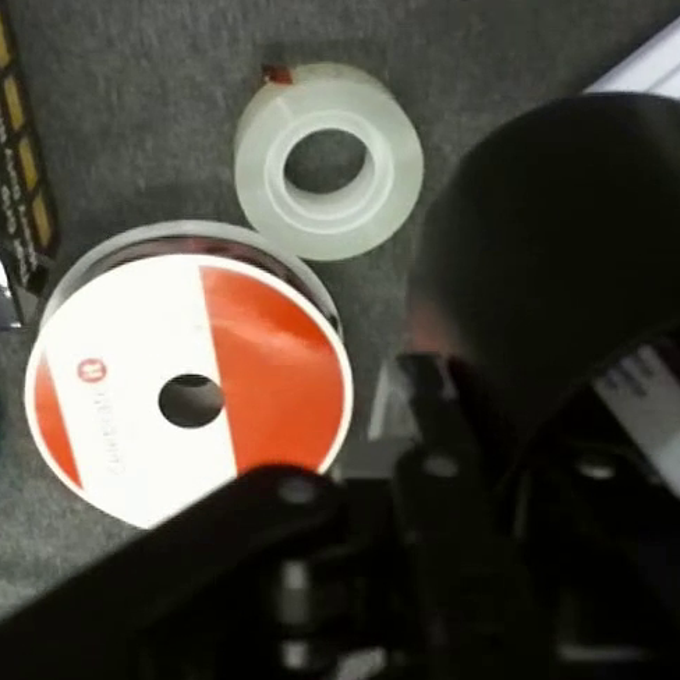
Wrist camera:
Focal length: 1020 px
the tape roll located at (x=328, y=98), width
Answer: Around 2 inches across.
